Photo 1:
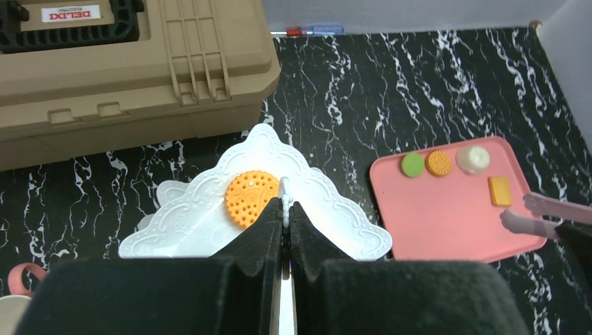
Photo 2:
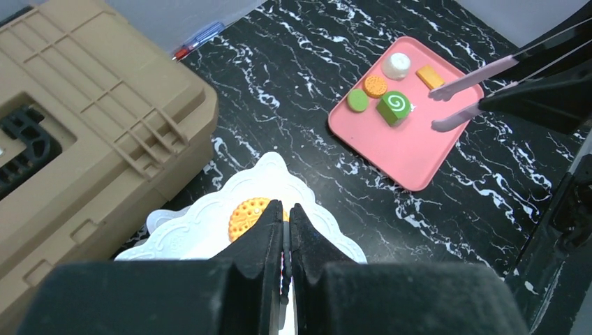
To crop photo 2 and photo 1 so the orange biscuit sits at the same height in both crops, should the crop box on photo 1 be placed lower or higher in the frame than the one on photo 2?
lower
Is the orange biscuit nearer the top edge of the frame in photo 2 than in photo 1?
yes
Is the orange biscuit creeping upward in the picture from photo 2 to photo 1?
no
